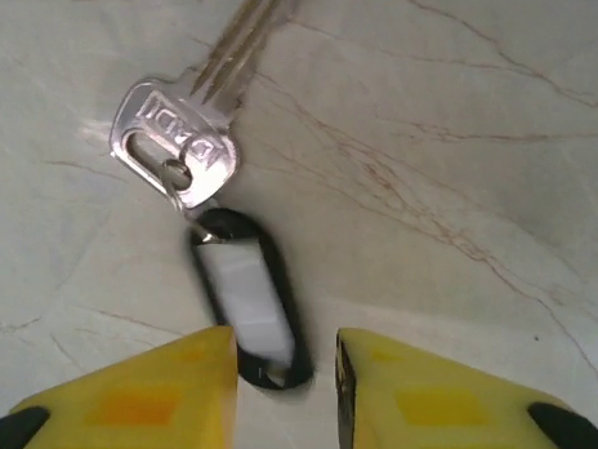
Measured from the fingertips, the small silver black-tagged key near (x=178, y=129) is 1.8 inches away.
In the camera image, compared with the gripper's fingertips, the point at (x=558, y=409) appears lower.
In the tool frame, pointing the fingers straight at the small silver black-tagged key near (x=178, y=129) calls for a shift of 0.8 inches left and 1.4 inches up.
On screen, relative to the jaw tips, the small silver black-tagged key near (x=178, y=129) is higher.
